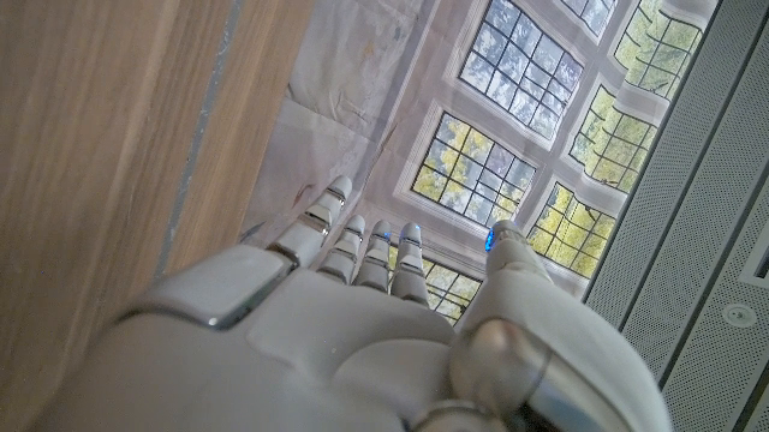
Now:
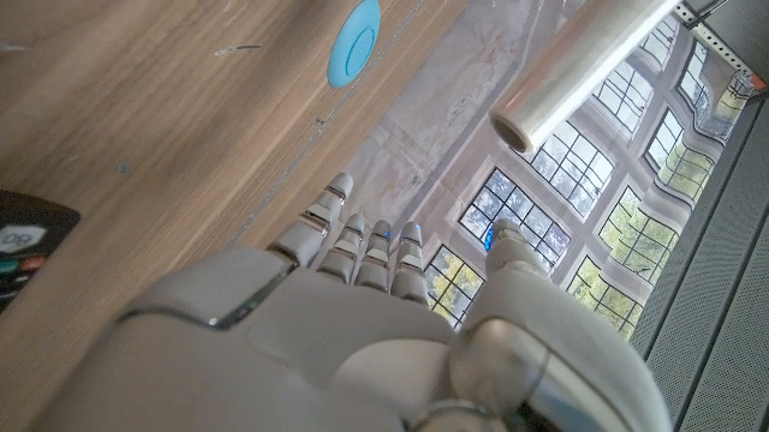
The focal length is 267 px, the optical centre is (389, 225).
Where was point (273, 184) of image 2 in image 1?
[215, 53]
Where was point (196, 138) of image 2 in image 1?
out of view
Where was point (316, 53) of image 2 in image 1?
out of view
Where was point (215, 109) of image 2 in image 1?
out of view
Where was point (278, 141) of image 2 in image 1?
out of view
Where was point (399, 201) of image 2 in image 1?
[383, 68]
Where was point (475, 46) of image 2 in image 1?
out of view
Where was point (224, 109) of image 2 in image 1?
out of view
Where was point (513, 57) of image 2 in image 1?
out of view
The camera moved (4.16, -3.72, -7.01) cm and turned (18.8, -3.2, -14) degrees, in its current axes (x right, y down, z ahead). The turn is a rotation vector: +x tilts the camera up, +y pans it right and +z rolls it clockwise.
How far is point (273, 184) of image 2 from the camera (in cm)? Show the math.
Same point in image 1: (215, 53)
Lens distortion: small, but non-square pixels can throw off triangulation
Depth: about 35.2 cm
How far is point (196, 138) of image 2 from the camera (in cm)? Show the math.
Same point in image 1: out of view, so can't triangulate
Depth: about 19.3 cm
